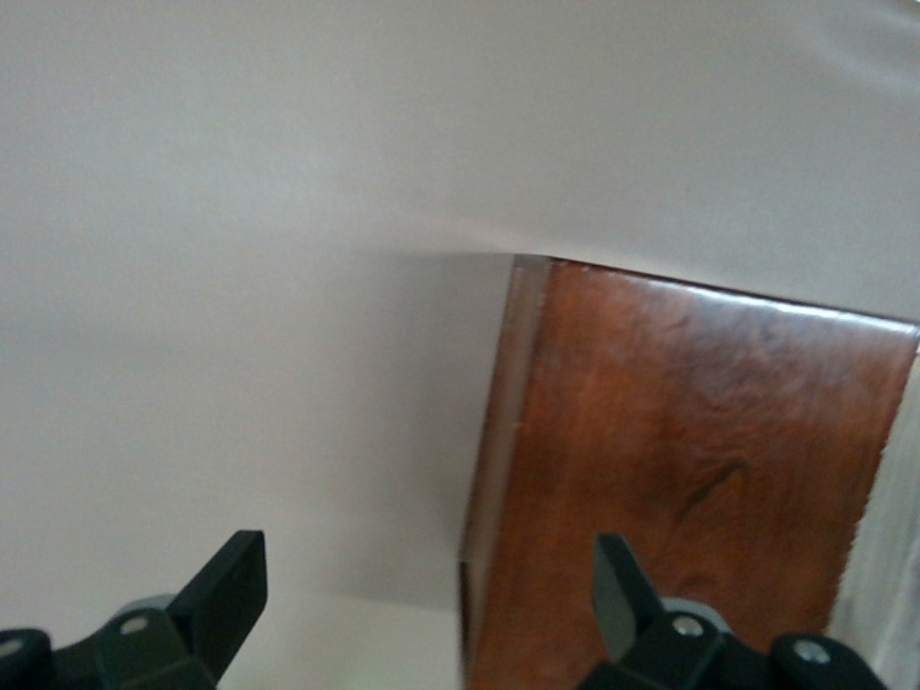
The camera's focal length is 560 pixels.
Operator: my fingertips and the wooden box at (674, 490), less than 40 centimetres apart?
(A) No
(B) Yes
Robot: B
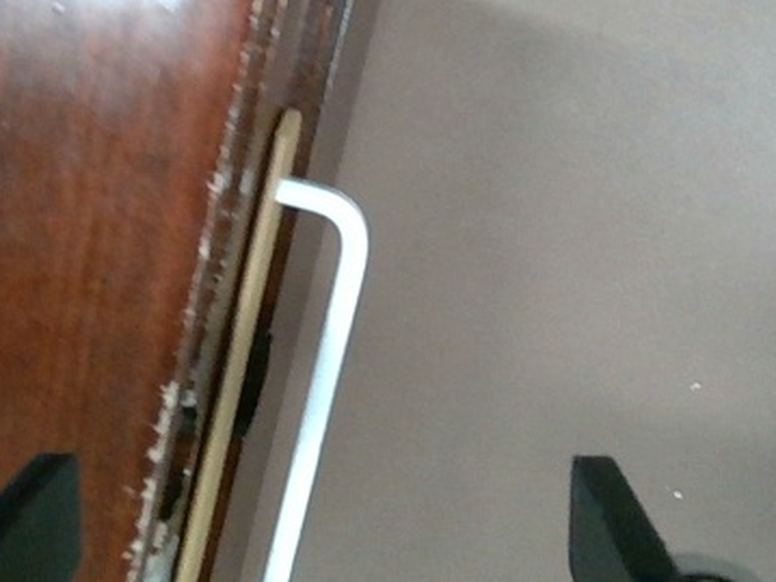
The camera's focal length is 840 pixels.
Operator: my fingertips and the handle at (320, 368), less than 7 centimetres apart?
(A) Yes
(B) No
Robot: B
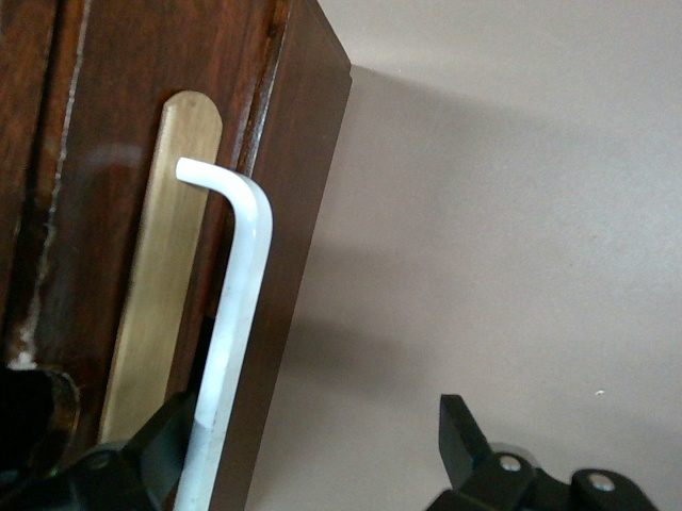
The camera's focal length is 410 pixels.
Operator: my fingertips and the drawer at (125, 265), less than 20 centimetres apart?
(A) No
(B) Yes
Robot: B
